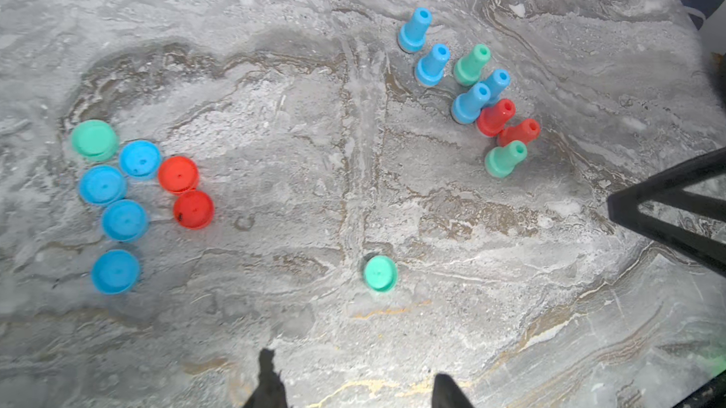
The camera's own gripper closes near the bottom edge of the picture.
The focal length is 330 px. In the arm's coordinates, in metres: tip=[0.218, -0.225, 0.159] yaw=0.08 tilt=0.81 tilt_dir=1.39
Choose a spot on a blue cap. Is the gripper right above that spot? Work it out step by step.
Blue cap: at (115, 270)
Going straight down, the gripper lands at: (302, 349)
Offset right in the picture ≈ -0.122 m
Offset up in the picture ≈ 0.047 m
Picture right, in the arm's axes = (cos(yaw), sin(yaw)) = (cos(0.08), sin(0.08)) = (0.997, 0.080)
Picture up, in the arm's axes = (-sin(yaw), cos(yaw)) = (-0.080, 0.997)
Move = offset right × picture right + offset up × picture up = -0.122 × (0.997, 0.080) + 0.047 × (-0.080, 0.997) = (-0.125, 0.037) m
New position = tip + move = (0.218, -0.225) + (-0.125, 0.037) = (0.093, -0.188) m
Distance to move = √((-0.125)² + 0.037²) = 0.130 m
Lined up (within 0.02 m)? 0.130 ≥ 0.02, so no
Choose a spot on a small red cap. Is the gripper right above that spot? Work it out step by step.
Small red cap: at (195, 204)
Going straight down, the gripper lands at: (302, 349)
Offset right in the picture ≈ -0.080 m
Offset up in the picture ≈ 0.091 m
Picture right, in the arm's axes = (cos(yaw), sin(yaw)) = (cos(0.08), sin(0.08)) = (0.997, 0.080)
Picture up, in the arm's axes = (-sin(yaw), cos(yaw)) = (-0.080, 0.997)
Move = offset right × picture right + offset up × picture up = -0.080 × (0.997, 0.080) + 0.091 × (-0.080, 0.997) = (-0.087, 0.084) m
New position = tip + move = (0.218, -0.225) + (-0.087, 0.084) = (0.131, -0.141) m
Distance to move = √((-0.087)² + 0.084²) = 0.121 m
Lined up (within 0.02 m)? 0.121 ≥ 0.02, so no
